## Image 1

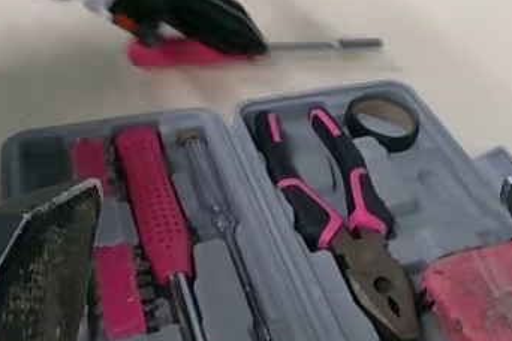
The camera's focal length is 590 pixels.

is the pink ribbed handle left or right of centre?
Left
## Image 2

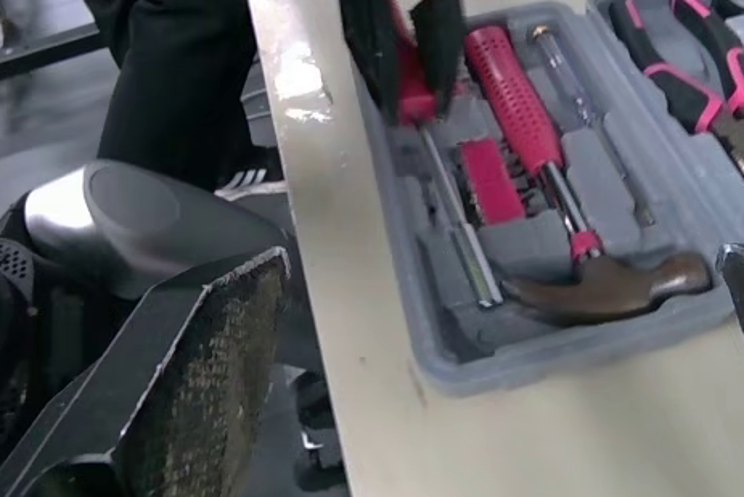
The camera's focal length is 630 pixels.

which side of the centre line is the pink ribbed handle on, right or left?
Right
